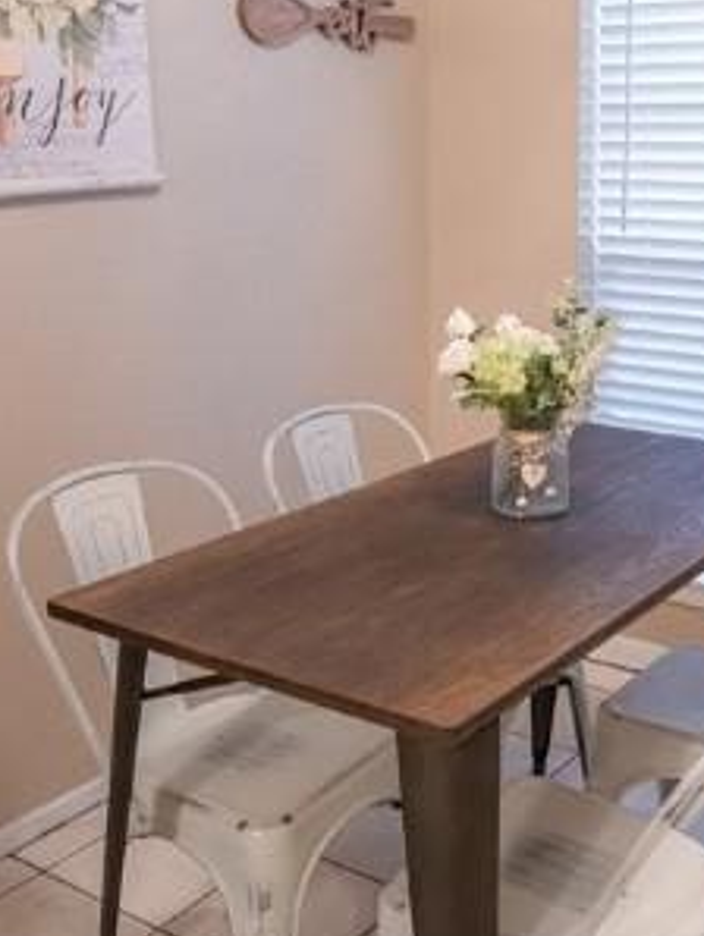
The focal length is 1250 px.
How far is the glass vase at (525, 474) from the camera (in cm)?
192.8
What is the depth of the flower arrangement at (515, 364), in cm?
185.5
